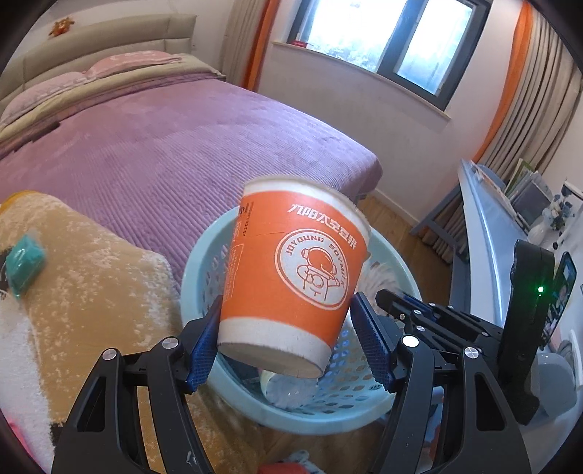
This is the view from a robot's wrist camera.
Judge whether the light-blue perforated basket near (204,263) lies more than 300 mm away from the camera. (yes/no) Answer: no
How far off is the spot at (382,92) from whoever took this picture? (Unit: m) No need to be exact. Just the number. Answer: 1.28
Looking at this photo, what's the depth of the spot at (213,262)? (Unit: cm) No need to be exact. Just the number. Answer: 20
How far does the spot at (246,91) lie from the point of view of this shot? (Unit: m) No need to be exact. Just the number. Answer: 1.19
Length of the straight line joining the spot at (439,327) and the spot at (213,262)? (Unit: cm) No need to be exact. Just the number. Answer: 20
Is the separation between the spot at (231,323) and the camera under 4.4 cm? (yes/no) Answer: no
